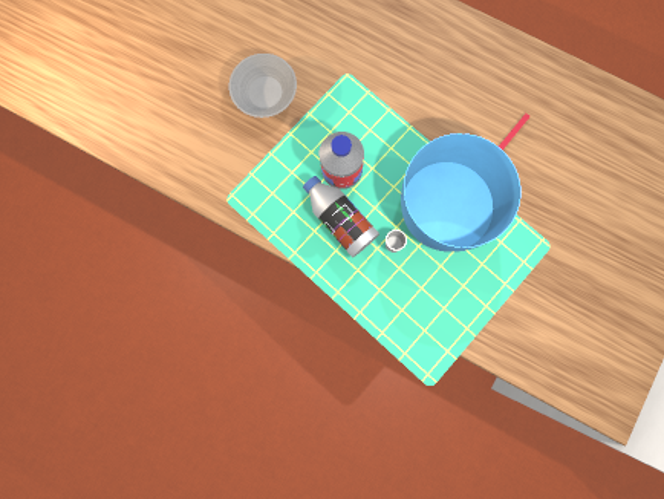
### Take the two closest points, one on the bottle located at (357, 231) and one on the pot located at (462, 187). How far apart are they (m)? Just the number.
0.046

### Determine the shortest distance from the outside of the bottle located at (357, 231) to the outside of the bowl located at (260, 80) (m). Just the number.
0.125

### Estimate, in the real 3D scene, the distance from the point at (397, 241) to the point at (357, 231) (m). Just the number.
0.088

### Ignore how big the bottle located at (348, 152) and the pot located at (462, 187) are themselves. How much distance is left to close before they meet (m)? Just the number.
0.069

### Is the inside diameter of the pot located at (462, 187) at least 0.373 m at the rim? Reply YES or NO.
NO

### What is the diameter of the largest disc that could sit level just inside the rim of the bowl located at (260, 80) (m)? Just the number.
0.109

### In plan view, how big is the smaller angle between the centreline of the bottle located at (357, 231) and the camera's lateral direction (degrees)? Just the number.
49

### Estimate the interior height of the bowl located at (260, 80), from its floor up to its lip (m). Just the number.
0.032

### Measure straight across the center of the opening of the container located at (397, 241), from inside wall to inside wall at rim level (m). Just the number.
0.030

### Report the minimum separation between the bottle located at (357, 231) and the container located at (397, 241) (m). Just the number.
0.012

